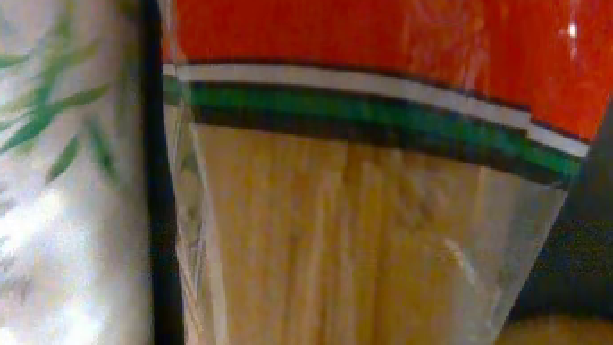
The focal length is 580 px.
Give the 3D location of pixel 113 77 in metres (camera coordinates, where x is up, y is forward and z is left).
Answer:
(0.022, 0.143, 0.045)

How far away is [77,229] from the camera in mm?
147

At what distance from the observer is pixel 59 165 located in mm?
144

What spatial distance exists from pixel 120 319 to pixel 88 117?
0.05 metres

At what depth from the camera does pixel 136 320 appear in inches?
6.07

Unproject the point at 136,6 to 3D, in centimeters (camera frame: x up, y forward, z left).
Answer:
(3.8, 14.2, 3.9)

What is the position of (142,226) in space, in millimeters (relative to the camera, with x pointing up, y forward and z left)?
(-14, 152, 42)

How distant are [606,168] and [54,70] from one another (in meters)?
0.13

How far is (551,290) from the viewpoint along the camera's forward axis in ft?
0.44

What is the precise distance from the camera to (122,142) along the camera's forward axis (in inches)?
5.76

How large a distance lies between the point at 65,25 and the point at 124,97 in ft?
0.06

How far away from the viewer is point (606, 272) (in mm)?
130

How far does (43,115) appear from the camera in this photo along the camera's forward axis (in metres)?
0.14

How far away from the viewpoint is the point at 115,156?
147 millimetres

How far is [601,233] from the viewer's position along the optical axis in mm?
128
